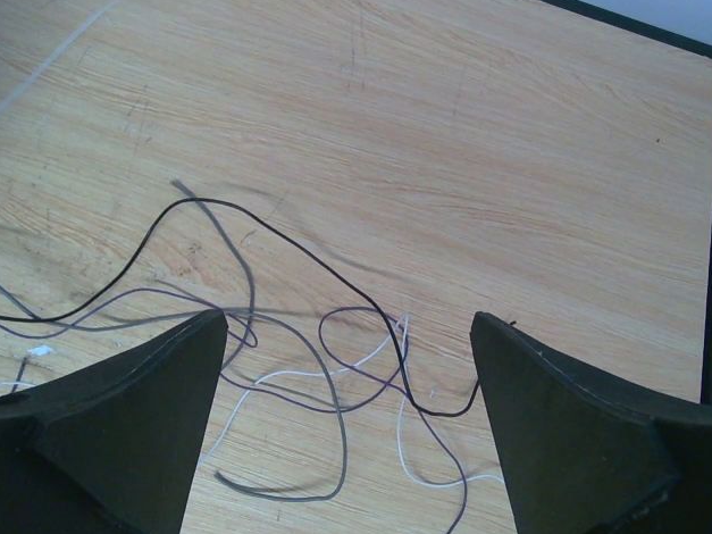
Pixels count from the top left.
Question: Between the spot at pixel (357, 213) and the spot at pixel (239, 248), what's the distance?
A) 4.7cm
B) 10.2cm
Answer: B

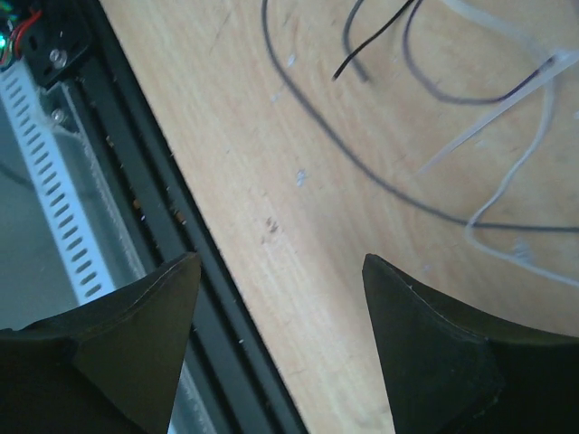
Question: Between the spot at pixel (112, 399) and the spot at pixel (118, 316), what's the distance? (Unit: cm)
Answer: 1.8cm.

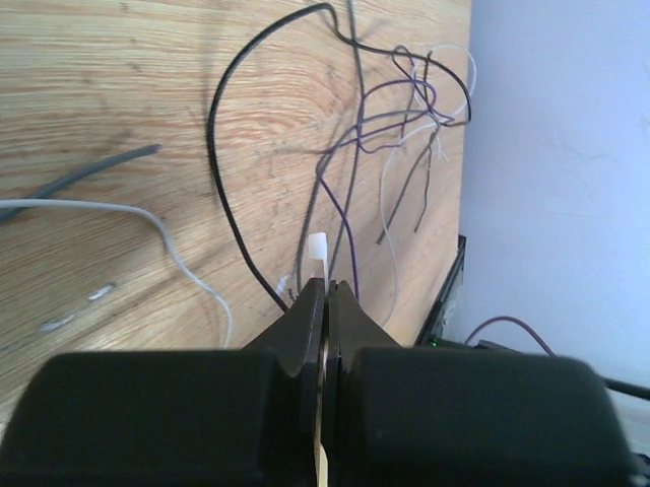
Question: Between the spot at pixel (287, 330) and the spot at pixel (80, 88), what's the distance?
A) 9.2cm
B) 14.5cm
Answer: A

